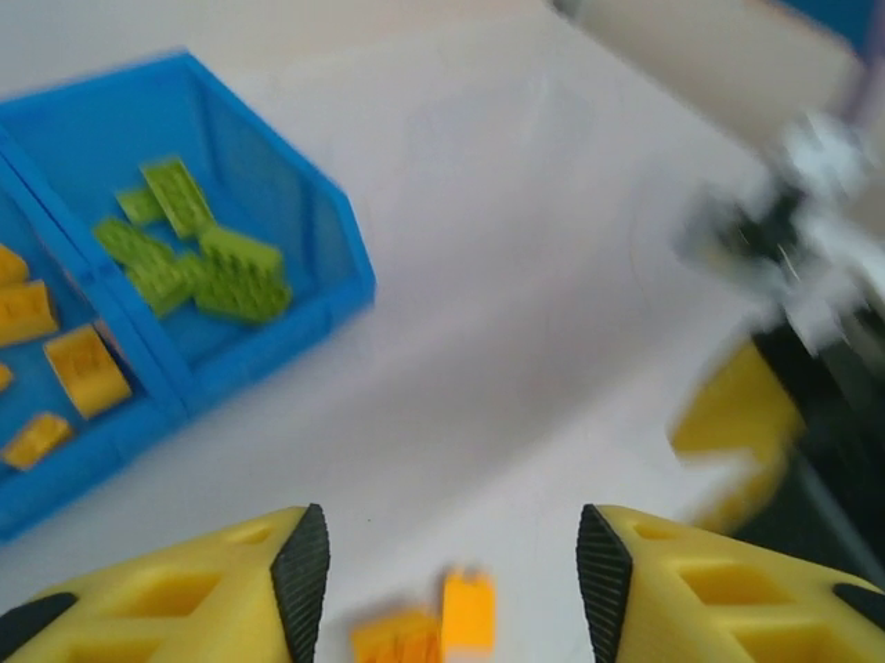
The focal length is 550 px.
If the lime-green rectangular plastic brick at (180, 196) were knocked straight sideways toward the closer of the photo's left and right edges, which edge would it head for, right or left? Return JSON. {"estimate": "left"}
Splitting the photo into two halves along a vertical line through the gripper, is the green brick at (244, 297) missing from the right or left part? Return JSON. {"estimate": "right"}
